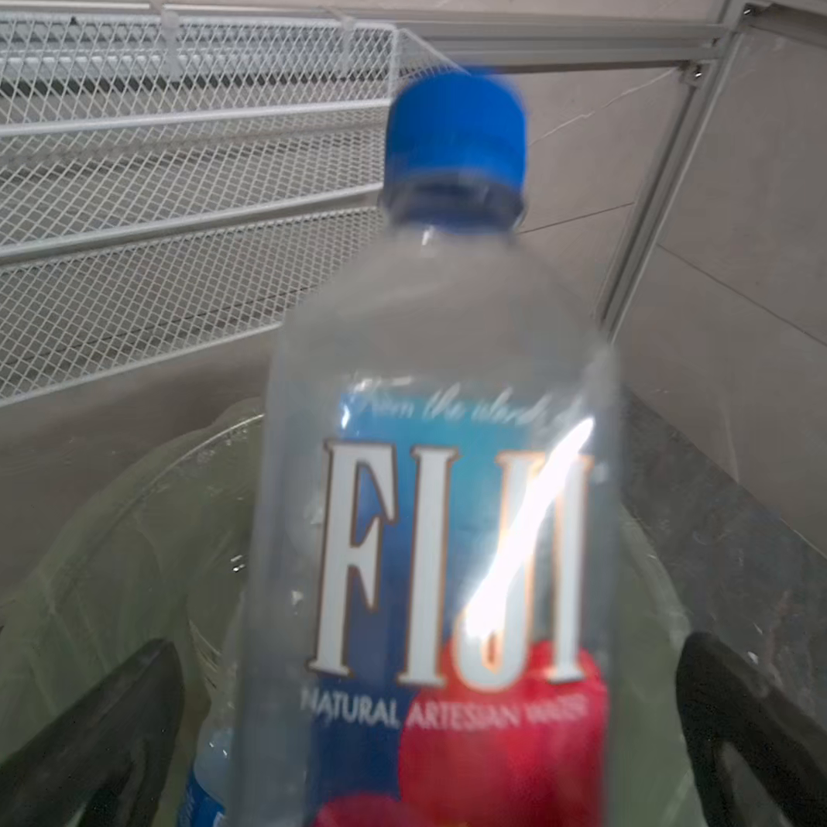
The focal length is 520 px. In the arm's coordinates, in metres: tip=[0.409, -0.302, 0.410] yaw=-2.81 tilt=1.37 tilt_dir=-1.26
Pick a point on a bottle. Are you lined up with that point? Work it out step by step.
Bottle: at (438, 537)
Where the gripper would land if lowered vertically: (432, 675)
Error right in the image ≈ -0.003 m
Error up in the image ≈ 0.003 m
Image right, in the arm's axes = (cos(yaw), sin(yaw)) = (cos(-2.81), sin(-2.81)) = (-0.946, -0.326)
Image up, in the arm's axes = (-sin(yaw), cos(yaw)) = (0.326, -0.946)
Move = error right × image right + error up × image up = -0.003 × (-0.946, -0.326) + 0.003 × (0.326, -0.946) = (0.004, -0.002) m
Goal = tip + move = (0.409, -0.302) + (0.004, -0.002) = (0.413, -0.304) m
Distance to move = √(0.004² + (-0.002)²) = 0.004 m
Lined up (within 0.02 m)? 0.004 < 0.02, so yes
